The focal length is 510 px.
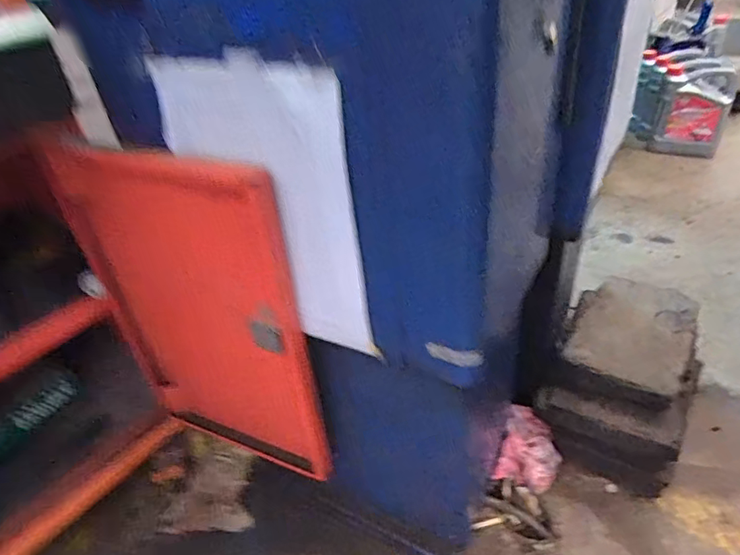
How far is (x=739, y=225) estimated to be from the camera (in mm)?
1440

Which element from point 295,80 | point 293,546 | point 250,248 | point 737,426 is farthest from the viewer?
point 737,426

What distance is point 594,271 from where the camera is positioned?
1317 millimetres

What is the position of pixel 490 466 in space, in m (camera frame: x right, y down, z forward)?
(0.207, 0.325, 0.872)

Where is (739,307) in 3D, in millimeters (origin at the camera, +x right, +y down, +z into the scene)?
(864, 70, 1189)

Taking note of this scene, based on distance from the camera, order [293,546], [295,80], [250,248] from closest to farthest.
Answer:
[295,80] < [250,248] < [293,546]

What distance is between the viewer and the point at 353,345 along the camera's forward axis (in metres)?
0.577

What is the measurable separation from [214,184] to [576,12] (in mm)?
390

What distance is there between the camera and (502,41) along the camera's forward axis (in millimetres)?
474

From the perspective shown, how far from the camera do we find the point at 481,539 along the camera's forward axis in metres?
0.814

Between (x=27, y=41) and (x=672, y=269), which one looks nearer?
(x=27, y=41)

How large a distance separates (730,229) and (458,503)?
3.811 ft

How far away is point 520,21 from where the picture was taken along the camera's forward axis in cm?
46.0

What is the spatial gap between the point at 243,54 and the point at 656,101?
1713 millimetres

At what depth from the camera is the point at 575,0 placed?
1.583 feet

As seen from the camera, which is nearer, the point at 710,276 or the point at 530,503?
the point at 530,503

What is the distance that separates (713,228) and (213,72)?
59.04 inches

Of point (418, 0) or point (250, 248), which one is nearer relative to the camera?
point (418, 0)

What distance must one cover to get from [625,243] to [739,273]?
27.5 cm

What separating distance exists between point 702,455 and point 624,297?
12.25 inches

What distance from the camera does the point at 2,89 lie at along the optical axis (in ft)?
1.557

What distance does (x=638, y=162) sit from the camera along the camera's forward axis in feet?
5.654

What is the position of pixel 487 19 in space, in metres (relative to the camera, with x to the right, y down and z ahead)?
(0.103, -0.226, 0.444)
